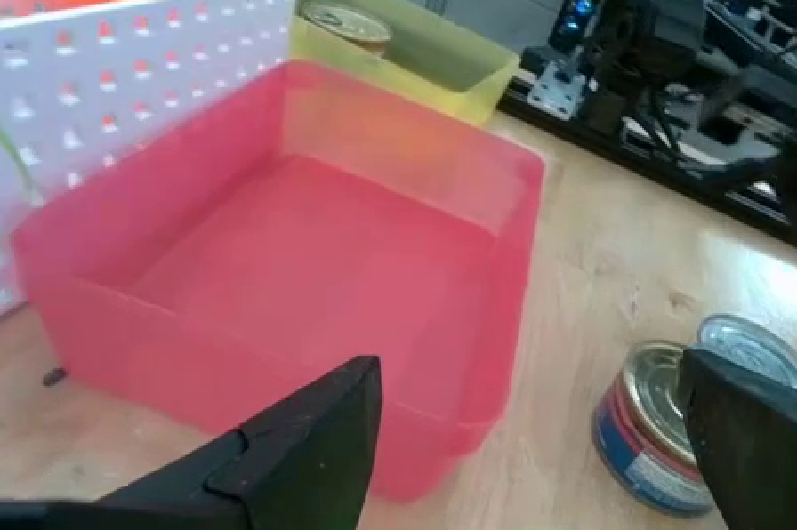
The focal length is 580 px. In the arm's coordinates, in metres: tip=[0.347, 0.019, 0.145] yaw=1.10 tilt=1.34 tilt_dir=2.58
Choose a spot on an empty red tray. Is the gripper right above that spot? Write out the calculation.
Empty red tray: pixel (285, 237)
Where the gripper would land: below the picture
Error right in the picture ≈ -0.081 m
Error up in the picture ≈ 0.220 m
Picture right, in the arm's axes = (cos(yaw), sin(yaw)) = (cos(1.10), sin(1.10)) = (0.454, 0.891)
Picture up, in the arm's axes = (-sin(yaw), cos(yaw)) = (-0.891, 0.454)
Move = error right × picture right + error up × picture up = -0.081 × (0.454, 0.891) + 0.220 × (-0.891, 0.454) = (-0.233, 0.028) m
Target = tip + move = (0.347, 0.019) + (-0.233, 0.028) = (0.114, 0.047) m
Distance to move = √((-0.233)² + 0.028²) = 0.235 m
Lined up (within 0.02 m)? 0.235 ≥ 0.02, so no
